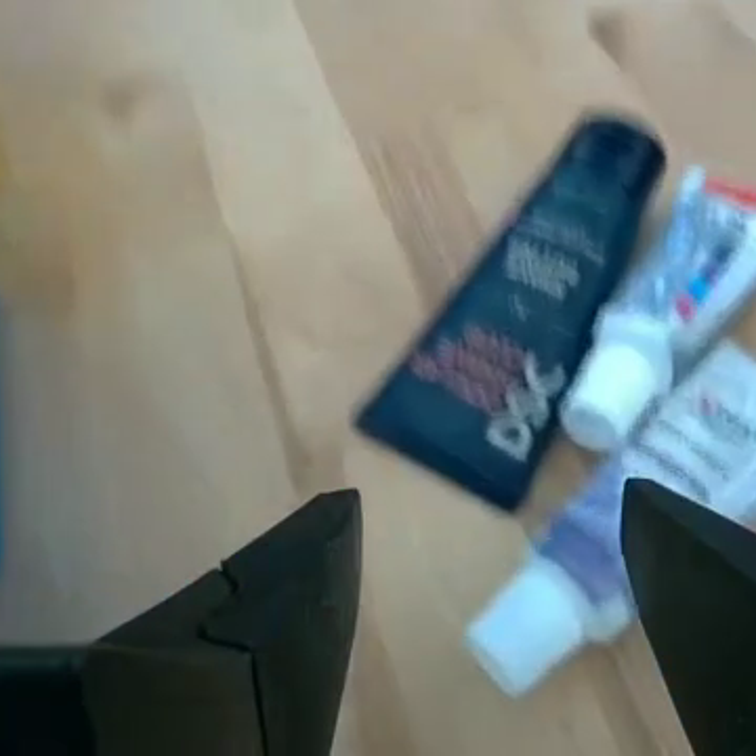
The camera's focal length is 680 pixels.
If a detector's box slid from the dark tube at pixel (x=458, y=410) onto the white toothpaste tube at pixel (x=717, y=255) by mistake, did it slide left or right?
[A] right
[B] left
A
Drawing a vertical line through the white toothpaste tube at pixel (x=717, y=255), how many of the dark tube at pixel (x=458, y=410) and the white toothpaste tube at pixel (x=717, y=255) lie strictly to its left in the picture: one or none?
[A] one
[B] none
A
